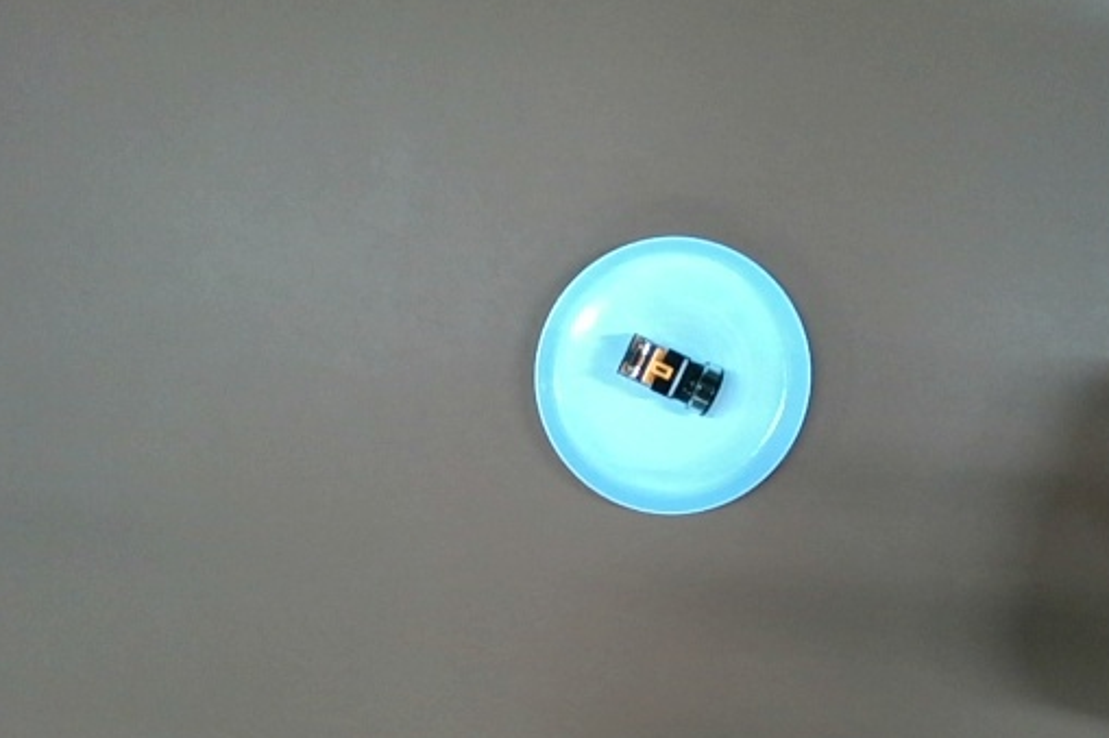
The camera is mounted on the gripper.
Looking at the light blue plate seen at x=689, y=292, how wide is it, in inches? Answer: 7.2 in
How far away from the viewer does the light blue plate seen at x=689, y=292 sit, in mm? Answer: 572 mm
